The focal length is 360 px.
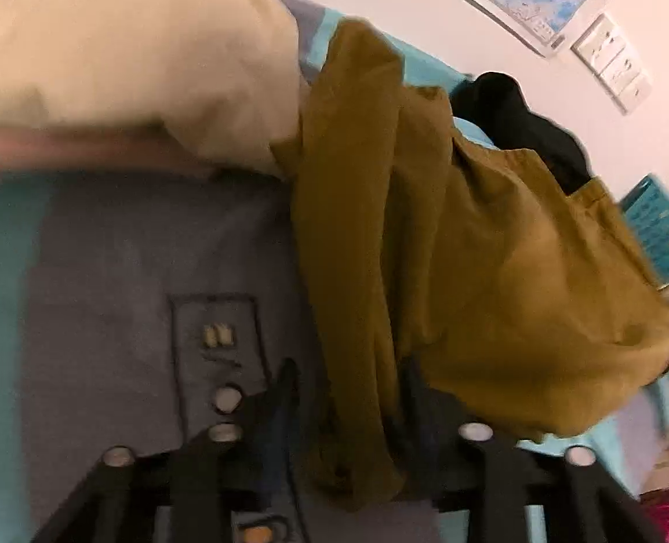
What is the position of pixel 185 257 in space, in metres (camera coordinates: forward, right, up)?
(0.165, -0.073, 0.007)

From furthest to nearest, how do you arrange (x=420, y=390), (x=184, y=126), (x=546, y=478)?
1. (x=184, y=126)
2. (x=420, y=390)
3. (x=546, y=478)

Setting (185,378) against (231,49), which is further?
(231,49)

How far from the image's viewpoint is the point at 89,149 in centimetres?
14.9

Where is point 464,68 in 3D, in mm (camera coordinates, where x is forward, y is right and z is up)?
(408, 174, 278)

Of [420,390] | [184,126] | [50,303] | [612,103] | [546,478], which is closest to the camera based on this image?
[546,478]

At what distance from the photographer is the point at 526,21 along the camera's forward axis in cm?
34.0

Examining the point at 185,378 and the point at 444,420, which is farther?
the point at 185,378

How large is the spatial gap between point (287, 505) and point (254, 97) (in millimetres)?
195

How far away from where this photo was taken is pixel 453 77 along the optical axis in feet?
1.348

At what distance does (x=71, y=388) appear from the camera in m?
0.110

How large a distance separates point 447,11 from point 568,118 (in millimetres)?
326

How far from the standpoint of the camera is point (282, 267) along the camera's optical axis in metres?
0.187

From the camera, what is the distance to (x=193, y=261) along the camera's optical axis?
16.6 cm

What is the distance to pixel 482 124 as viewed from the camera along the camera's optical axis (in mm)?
412

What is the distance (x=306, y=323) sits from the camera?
0.176 m

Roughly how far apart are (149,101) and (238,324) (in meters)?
0.116

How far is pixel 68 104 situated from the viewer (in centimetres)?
11.8

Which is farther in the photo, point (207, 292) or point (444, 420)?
point (207, 292)

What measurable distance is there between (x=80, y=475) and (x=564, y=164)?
1.895 feet

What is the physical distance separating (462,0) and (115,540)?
0.504 meters

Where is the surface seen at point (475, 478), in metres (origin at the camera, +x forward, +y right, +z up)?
(0.063, 0.030, -0.044)

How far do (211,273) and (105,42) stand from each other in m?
0.131
